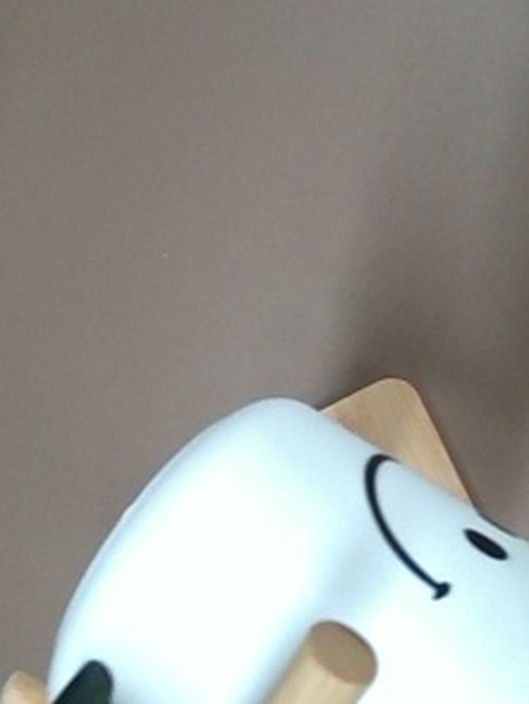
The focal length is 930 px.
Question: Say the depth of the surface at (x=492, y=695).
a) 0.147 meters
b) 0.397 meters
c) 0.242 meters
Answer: a

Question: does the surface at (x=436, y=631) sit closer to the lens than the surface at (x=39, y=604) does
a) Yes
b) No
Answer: a

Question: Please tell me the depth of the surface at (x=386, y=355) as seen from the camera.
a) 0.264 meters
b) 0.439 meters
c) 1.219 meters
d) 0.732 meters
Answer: b

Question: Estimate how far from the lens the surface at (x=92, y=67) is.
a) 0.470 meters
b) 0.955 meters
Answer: a

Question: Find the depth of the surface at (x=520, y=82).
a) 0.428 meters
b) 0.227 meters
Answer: a

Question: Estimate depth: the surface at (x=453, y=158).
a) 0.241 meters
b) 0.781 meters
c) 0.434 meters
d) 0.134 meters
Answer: c

